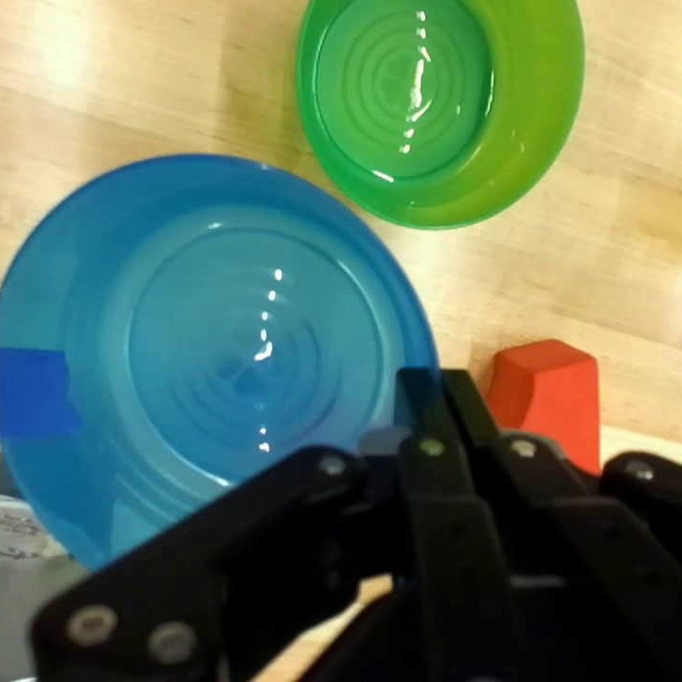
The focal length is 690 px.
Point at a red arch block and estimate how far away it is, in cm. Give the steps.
Pixel: (560, 402)
Edges: (491, 365), (599, 419)
Span in pixels = sqrt((599 - 491)**2 + (419 - 365)**2) = 121 px
Real span ~ 5.8 cm
Depth = focal length * real span / span in pixels = 690 * 5.8 / 121 = 33.1 cm
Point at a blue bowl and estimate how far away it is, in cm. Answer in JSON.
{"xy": [247, 322], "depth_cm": 19.9}
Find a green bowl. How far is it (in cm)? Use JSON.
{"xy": [530, 114], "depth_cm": 30.1}
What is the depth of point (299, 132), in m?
0.309
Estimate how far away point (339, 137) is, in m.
0.310
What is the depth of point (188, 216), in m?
0.190
